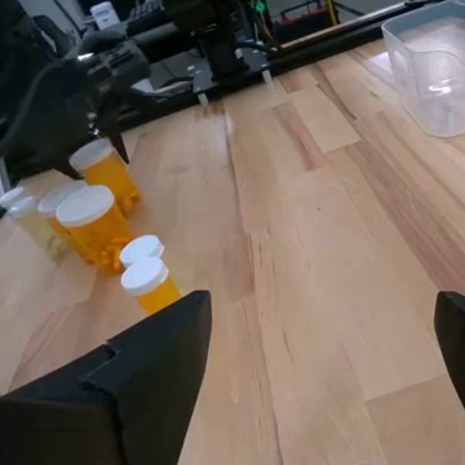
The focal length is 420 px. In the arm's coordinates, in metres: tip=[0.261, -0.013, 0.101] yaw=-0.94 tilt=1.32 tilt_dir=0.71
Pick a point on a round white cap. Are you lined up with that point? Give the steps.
Round white cap: pixel (89, 202)
Spot straight below the gripper: below the image
Error right in the image ≈ -0.189 m
Error up in the image ≈ 0.204 m
Image right, in the arm's axes = (cos(yaw), sin(yaw)) = (cos(-0.94), sin(-0.94)) = (0.590, -0.808)
Image up, in the arm's axes = (-sin(yaw), cos(yaw)) = (0.808, 0.590)
Move = error right × image right + error up × image up = -0.189 × (0.590, -0.808) + 0.204 × (0.808, 0.590) = (0.053, 0.273) m
New position = tip + move = (0.261, -0.013) + (0.053, 0.273) = (0.314, 0.260) m
Length of the move = √(0.053² + 0.273²) = 0.278 m
Lined up (within 0.02 m)? 0.278 ≥ 0.02, so no
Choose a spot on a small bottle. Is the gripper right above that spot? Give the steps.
Small bottle: pixel (150, 286)
Spot straight below the gripper: below the image
Error right in the image ≈ -0.111 m
Error up in the image ≈ 0.099 m
Image right, in the arm's axes = (cos(yaw), sin(yaw)) = (cos(-0.94), sin(-0.94)) = (0.590, -0.808)
Image up, in the arm's axes = (-sin(yaw), cos(yaw)) = (0.808, 0.590)
Move = error right × image right + error up × image up = -0.111 × (0.590, -0.808) + 0.099 × (0.808, 0.590) = (0.015, 0.148) m
New position = tip + move = (0.261, -0.013) + (0.015, 0.148) = (0.276, 0.135) m
Length of the move = √(0.015² + 0.148²) = 0.149 m
Lined up (within 0.02 m)? 0.149 ≥ 0.02, so no
